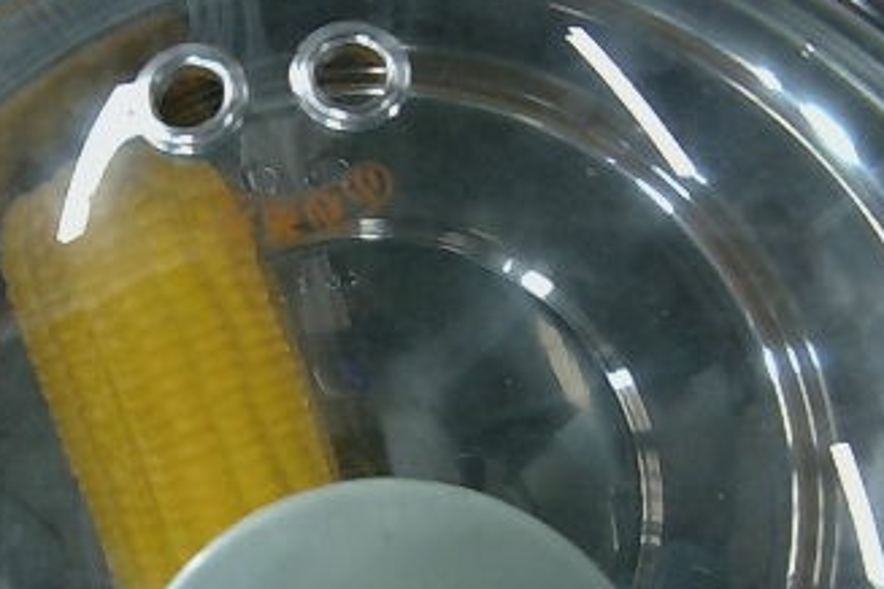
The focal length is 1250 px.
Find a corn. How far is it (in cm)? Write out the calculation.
Location: (163, 376)
Endpoints: (52, 417), (285, 327)
Size in pixels = sqrt((285 - 52)^2 + (417 - 327)^2) = 250 px
Actual size: about 4.5 cm
Distance from the camera = focal length * actual size / size in pixels = 1250 * 4.5 / 250 = 22.5 cm
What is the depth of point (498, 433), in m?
0.270
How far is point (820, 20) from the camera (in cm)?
17.8
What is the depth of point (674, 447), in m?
0.243
